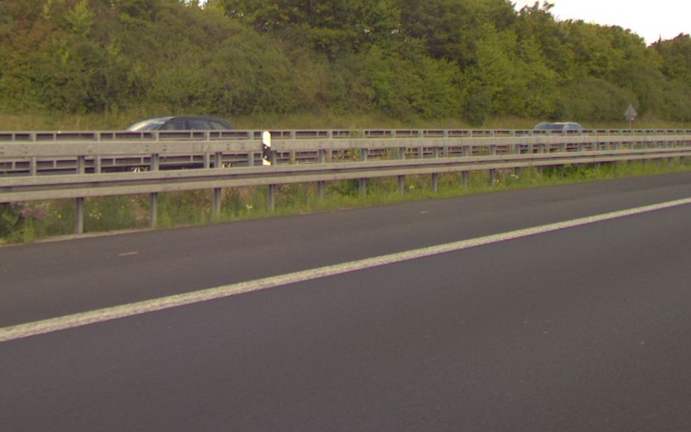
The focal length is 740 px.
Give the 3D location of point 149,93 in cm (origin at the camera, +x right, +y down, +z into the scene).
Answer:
(-1075, -643, 3963)

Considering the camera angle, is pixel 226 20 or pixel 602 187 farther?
pixel 226 20

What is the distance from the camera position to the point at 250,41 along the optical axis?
152 feet

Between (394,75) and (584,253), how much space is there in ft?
146

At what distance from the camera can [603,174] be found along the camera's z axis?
2275cm

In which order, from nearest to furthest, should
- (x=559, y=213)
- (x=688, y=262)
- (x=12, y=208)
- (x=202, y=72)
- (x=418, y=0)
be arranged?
1. (x=688, y=262)
2. (x=12, y=208)
3. (x=559, y=213)
4. (x=202, y=72)
5. (x=418, y=0)

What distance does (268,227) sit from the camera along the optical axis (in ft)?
34.2

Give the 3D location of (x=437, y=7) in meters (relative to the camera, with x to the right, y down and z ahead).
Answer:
(7.18, -15.82, 59.64)

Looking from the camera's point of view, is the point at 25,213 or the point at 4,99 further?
the point at 4,99

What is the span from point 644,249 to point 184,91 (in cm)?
3388

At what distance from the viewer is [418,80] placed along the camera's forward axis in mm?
56961

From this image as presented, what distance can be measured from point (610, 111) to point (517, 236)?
74.1 metres

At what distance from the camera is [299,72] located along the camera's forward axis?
155 feet

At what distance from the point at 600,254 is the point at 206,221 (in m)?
5.42

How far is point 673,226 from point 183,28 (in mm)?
38165

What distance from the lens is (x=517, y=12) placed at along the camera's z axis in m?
71.7

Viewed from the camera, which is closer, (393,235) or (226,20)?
(393,235)

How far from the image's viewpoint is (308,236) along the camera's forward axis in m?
9.71

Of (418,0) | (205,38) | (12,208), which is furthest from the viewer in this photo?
(418,0)

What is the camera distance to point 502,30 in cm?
6593

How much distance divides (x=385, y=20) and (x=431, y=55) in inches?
297

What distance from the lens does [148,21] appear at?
144 ft

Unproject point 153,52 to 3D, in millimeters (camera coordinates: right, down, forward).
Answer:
(-10837, -8941, 40763)
